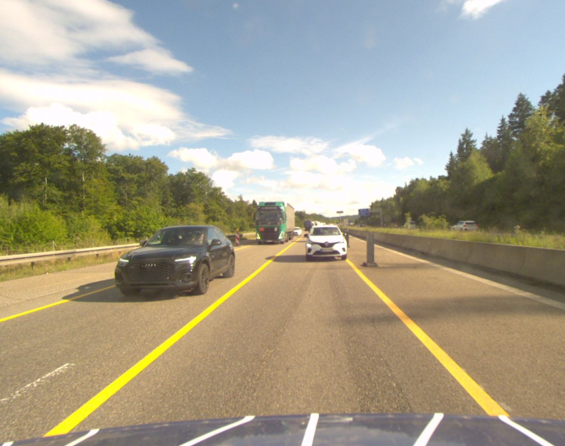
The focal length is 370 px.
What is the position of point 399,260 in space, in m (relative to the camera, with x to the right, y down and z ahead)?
(5.38, 1.71, 16.11)

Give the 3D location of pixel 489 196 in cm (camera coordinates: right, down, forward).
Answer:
(3375, -432, 5673)

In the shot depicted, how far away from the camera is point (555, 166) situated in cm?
4055

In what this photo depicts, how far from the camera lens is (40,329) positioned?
6690mm

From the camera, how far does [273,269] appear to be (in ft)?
46.2

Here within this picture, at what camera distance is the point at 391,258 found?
1723 centimetres

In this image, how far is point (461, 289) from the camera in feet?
28.3

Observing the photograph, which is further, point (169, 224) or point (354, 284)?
point (169, 224)

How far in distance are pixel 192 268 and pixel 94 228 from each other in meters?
28.4

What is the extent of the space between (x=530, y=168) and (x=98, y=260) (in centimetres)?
4721

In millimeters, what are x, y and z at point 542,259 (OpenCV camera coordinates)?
(6474, 904, 8497)

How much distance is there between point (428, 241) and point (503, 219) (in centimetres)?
4451

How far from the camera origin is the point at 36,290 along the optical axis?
1099 cm

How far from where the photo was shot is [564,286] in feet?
24.6

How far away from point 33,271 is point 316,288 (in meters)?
11.0

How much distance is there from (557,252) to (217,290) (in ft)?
28.6

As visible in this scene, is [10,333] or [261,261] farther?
[261,261]

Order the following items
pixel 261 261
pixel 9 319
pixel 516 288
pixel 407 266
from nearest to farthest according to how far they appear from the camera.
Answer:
1. pixel 9 319
2. pixel 516 288
3. pixel 407 266
4. pixel 261 261

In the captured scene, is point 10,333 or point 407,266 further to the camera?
point 407,266

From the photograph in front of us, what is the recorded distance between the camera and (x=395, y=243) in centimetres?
2578

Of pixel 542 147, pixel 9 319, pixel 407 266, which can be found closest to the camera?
pixel 9 319

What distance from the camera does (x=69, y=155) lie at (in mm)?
77442

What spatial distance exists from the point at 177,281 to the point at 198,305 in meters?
0.70
